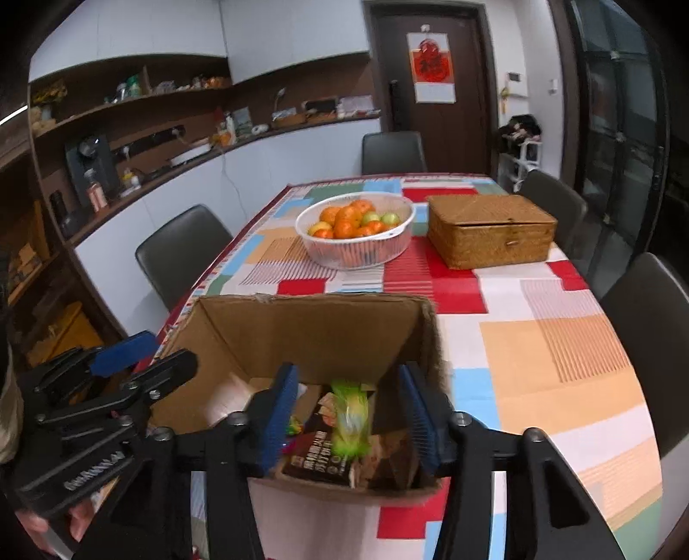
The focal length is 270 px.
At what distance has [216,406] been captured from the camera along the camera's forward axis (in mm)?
259

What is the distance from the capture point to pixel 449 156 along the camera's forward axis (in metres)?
1.977

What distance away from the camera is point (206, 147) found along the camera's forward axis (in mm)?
1135

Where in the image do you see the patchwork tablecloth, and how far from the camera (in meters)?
(538, 366), 0.280 meters

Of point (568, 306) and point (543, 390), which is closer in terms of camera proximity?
point (543, 390)

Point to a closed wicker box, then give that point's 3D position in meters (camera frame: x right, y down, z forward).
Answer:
(491,235), at (0.253, -0.109, 0.413)

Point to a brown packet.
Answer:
(319, 457)

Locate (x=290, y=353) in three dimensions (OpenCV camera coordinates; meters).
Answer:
(-0.063, 0.061, 0.276)

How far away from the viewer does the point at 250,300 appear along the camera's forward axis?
0.233m

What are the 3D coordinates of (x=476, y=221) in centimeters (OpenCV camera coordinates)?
(22.0, -13.1, 40.9)

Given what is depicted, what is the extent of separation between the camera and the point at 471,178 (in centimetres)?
90.7

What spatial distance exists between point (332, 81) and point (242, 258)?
5.915 ft

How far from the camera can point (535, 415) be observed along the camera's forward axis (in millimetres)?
233

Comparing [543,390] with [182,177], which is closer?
[543,390]

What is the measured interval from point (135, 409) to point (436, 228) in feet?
1.732

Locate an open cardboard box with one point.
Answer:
(310, 336)

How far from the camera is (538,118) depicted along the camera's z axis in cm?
125.7

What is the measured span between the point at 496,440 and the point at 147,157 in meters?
1.843

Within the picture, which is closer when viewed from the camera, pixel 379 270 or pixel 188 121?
pixel 379 270

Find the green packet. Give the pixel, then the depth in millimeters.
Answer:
[351,424], 246 millimeters

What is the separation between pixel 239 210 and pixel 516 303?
1.566 meters

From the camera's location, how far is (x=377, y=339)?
23.8cm
